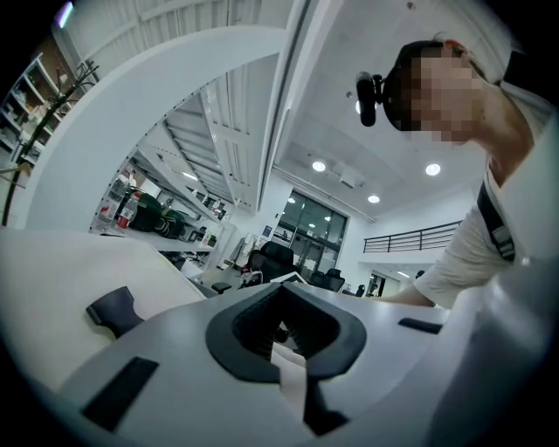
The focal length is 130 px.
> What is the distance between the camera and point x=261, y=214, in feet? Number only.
18.6
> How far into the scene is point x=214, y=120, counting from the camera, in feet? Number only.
6.1
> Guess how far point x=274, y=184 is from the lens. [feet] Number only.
20.1
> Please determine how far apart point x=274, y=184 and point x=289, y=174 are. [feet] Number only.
2.8
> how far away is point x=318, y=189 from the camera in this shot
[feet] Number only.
20.1
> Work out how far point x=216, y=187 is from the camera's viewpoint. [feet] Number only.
5.9
